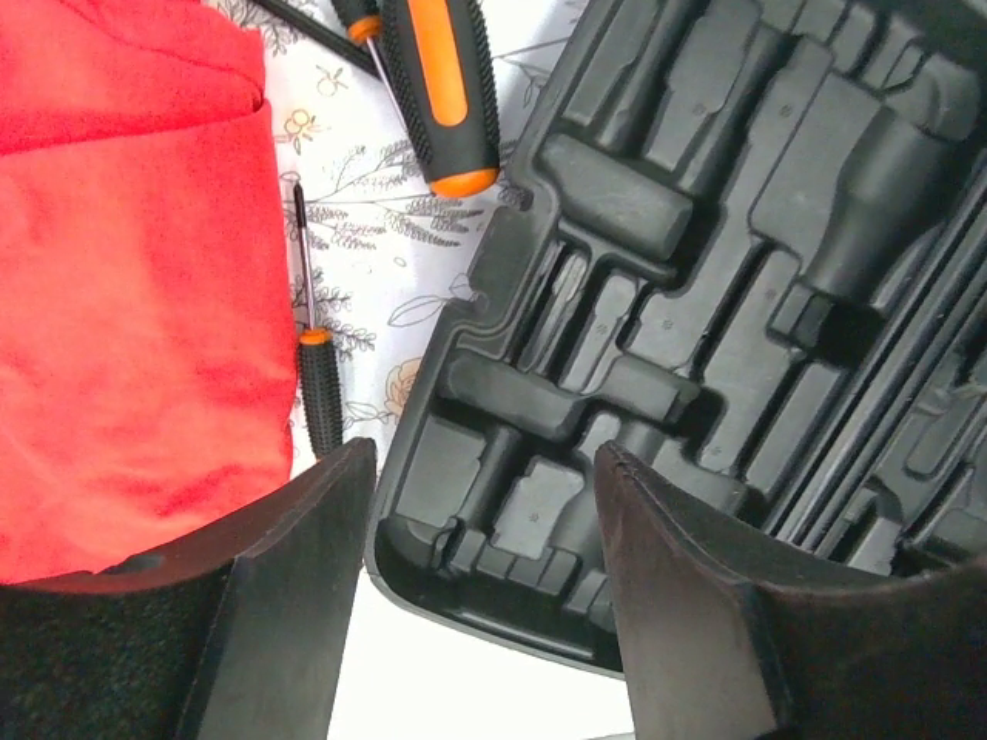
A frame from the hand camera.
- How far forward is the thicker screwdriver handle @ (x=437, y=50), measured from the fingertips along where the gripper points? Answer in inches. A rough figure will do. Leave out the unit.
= 4
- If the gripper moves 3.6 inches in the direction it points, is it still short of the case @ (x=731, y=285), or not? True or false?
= false
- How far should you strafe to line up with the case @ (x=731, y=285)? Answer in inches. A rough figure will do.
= right: 3
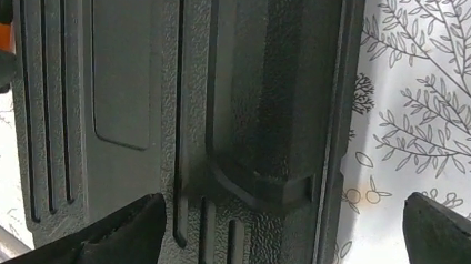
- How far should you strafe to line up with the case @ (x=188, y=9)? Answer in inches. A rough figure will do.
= left: 1
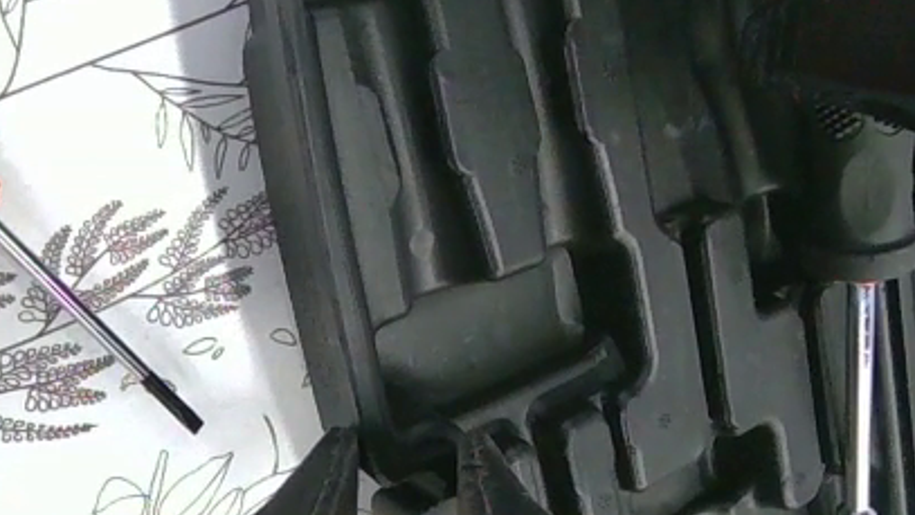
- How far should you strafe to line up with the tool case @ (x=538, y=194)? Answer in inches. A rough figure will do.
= right: 1
